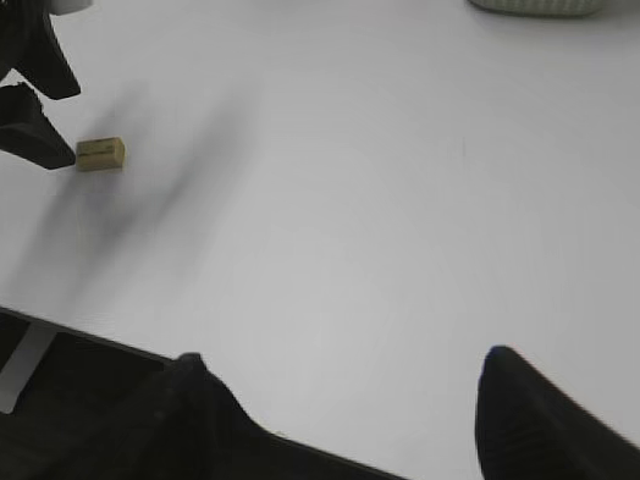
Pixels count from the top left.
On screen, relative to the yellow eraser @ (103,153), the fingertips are lower.
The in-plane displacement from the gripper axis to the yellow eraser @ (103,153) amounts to 6.8 inches to the left and 1.3 inches down.
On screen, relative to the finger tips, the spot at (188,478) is lower.
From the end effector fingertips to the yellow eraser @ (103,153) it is 15.2 inches.
